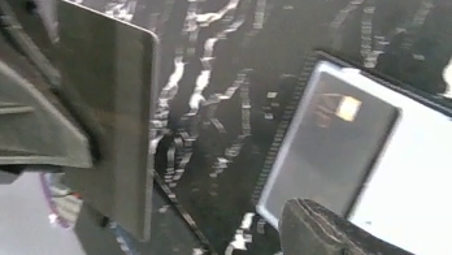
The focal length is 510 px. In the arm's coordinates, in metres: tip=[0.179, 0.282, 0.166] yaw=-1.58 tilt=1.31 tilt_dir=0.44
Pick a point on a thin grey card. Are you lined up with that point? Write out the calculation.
Thin grey card: pixel (113, 111)
Where the gripper would land if lowered vertically: (407, 216)
Error right in the image: about -0.032 m
Error up in the image: about 0.037 m
Image right, in the arm's axes = (cos(yaw), sin(yaw)) = (cos(-1.58), sin(-1.58)) = (-0.009, -1.000)
Image up, in the arm's axes = (-sin(yaw), cos(yaw)) = (1.000, -0.009)
Move = error right * image right + error up * image up = -0.032 * (-0.009, -1.000) + 0.037 * (1.000, -0.009) = (0.037, 0.032) m
New position = tip + move = (0.179, 0.282) + (0.037, 0.032) = (0.216, 0.314) m
Distance to move = sqrt(0.037^2 + 0.032^2) = 0.049 m
Lined up (within 0.02 m)? 0.049 >= 0.02, so no
